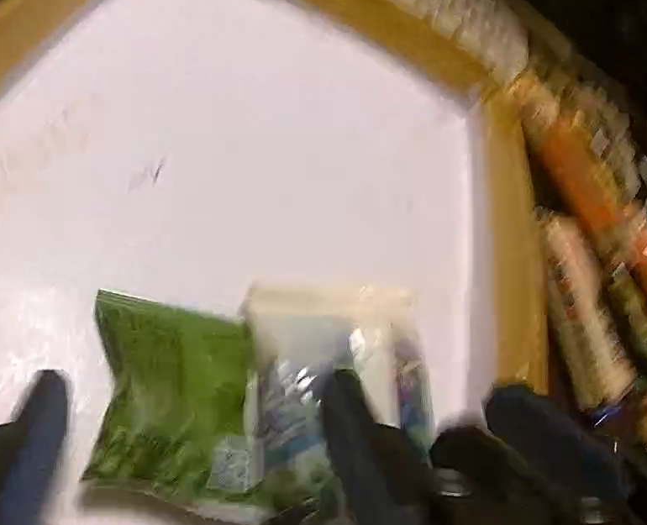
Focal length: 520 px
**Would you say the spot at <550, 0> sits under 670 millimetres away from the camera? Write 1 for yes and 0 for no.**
1

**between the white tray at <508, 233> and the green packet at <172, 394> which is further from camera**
The white tray

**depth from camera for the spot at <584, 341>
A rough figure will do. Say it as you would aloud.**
Two hundred forty-three millimetres

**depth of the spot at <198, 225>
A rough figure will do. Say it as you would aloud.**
One hundred eighty-three millimetres

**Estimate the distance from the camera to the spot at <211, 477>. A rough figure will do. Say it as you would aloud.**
One hundred twenty-seven millimetres

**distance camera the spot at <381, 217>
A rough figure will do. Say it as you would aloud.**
Two hundred thirty-three millimetres

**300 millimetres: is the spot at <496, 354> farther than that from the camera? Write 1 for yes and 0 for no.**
0

